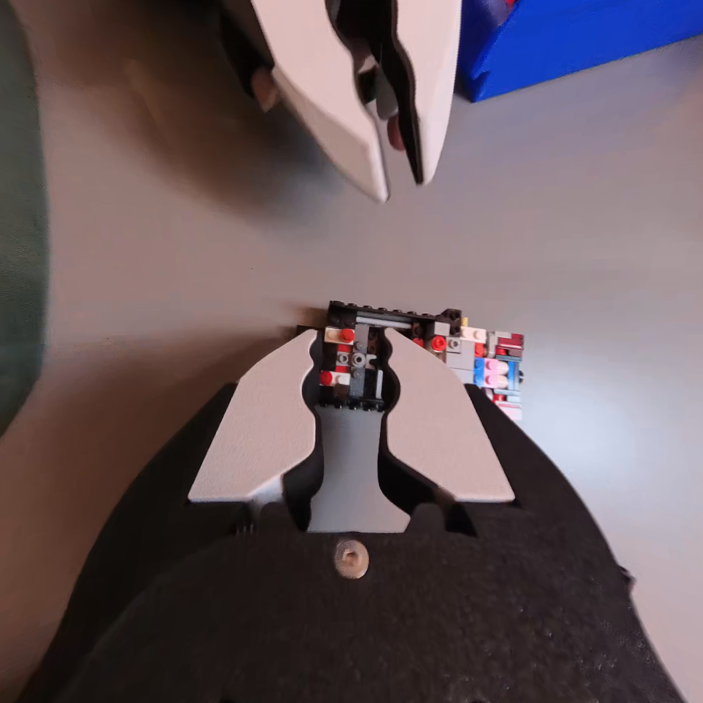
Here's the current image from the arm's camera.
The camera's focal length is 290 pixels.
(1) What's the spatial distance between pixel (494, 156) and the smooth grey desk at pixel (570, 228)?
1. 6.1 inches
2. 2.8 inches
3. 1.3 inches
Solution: 2
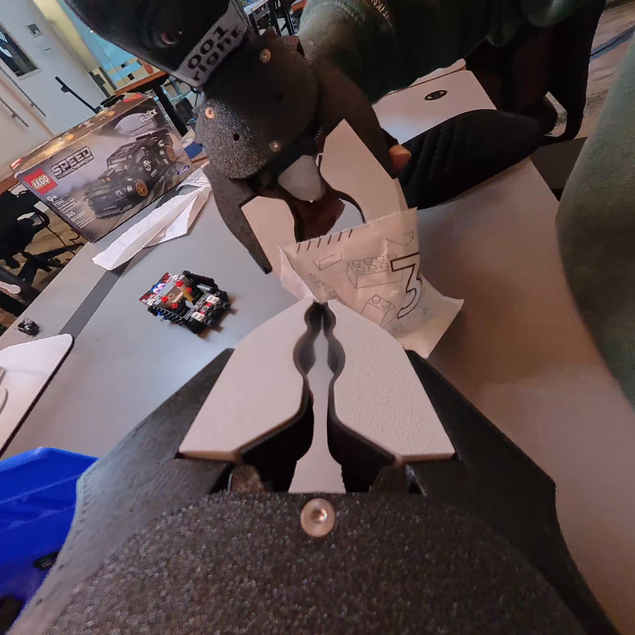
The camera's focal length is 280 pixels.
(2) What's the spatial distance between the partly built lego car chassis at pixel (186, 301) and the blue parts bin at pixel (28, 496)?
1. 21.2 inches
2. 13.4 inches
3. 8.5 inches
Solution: 3
